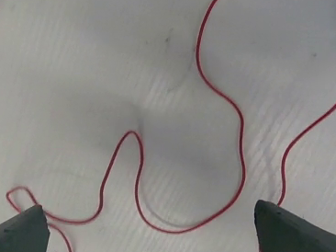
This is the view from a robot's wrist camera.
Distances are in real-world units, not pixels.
Prompt: From the spot at pixel (284, 232), how far is the spot at pixel (327, 133)?
Response: 12.8 centimetres

Prompt: From the spot at pixel (198, 75), how far is the spot at pixel (128, 199)?
Response: 9.2 centimetres

Prompt: From the spot at pixel (335, 160), how far is the spot at pixel (169, 81)?
Response: 11.5 centimetres

